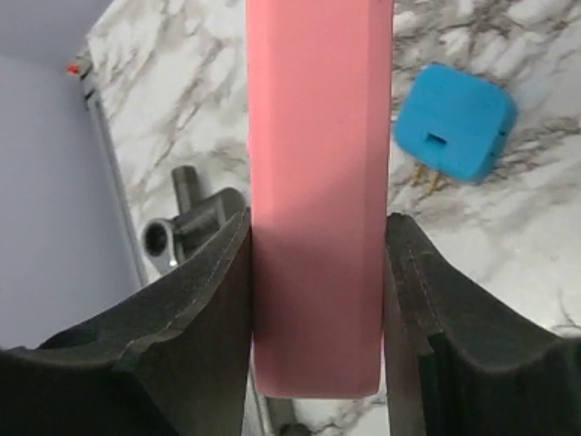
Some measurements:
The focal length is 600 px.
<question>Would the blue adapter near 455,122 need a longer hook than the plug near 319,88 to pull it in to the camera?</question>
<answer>yes</answer>
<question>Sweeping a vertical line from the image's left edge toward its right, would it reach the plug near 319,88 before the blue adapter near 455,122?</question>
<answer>yes</answer>
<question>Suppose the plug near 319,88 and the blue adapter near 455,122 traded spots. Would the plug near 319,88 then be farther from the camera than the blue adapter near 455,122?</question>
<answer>yes</answer>
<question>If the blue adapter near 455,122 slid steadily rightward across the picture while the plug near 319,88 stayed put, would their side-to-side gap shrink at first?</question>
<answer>no</answer>
